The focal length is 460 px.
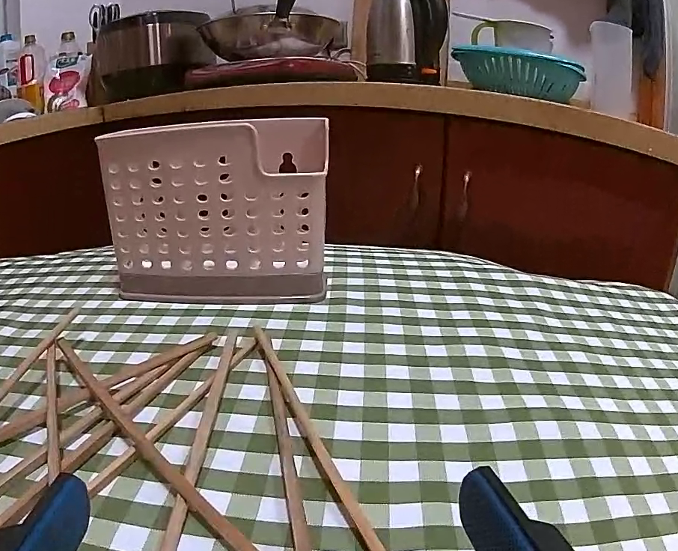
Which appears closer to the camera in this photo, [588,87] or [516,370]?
[516,370]

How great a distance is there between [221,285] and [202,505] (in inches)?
8.77

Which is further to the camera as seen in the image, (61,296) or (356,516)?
(61,296)

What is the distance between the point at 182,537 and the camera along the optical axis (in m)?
0.159

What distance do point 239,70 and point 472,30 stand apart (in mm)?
531

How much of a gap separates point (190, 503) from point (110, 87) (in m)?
1.110

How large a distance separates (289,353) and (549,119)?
484 mm

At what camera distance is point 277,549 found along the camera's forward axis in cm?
15.9

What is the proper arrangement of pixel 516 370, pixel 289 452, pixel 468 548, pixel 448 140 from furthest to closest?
pixel 448 140 → pixel 516 370 → pixel 289 452 → pixel 468 548

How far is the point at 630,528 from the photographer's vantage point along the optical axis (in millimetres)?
166

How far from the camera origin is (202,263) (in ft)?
1.185

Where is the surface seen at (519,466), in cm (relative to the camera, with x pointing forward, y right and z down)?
(20.9, 9.6, 9.3)

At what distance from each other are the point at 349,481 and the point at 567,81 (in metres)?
0.895

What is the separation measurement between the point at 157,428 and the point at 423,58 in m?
0.802

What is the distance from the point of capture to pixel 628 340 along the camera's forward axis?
346 millimetres

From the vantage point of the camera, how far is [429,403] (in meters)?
0.257

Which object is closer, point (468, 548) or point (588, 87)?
point (468, 548)

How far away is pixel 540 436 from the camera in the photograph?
0.754 ft

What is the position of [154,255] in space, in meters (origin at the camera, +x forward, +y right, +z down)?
(0.361, -0.152, -0.020)

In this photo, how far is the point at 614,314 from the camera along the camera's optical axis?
1.283ft

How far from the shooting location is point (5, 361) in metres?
0.273

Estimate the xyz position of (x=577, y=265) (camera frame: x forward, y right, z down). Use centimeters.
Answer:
(61.5, 35.3, -2.7)

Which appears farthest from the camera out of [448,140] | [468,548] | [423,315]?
[448,140]
